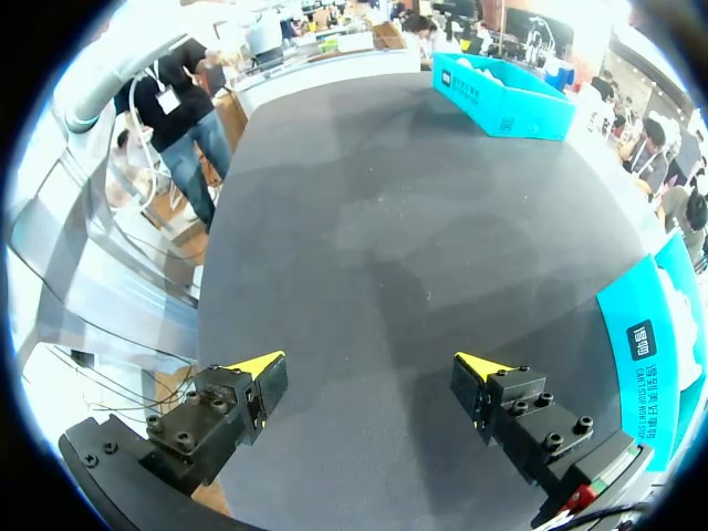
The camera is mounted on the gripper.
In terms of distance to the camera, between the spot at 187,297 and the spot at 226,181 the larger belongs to the spot at 187,297.
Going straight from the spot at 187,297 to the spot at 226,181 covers 43.5 cm.
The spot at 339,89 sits 63.8 cm from the camera.
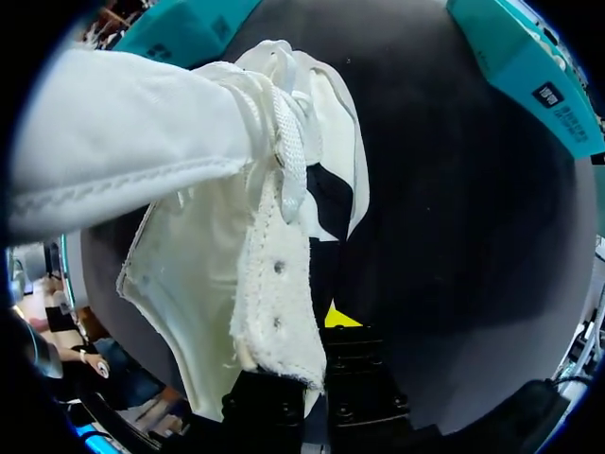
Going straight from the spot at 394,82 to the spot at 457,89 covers 9.3 cm.
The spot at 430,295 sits 17.6 cm from the camera.
